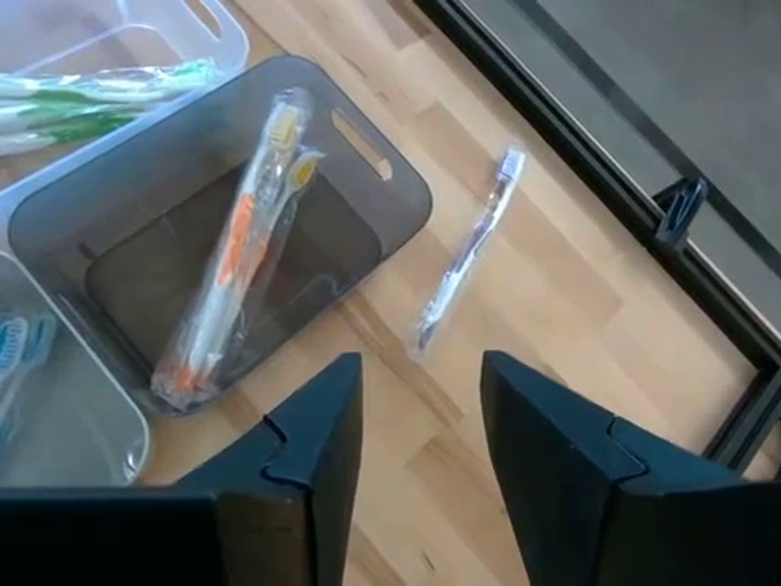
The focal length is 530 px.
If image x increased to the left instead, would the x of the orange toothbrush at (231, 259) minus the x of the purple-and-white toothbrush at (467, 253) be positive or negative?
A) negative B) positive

B)

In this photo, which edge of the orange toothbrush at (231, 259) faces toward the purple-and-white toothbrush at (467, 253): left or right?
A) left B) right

B)

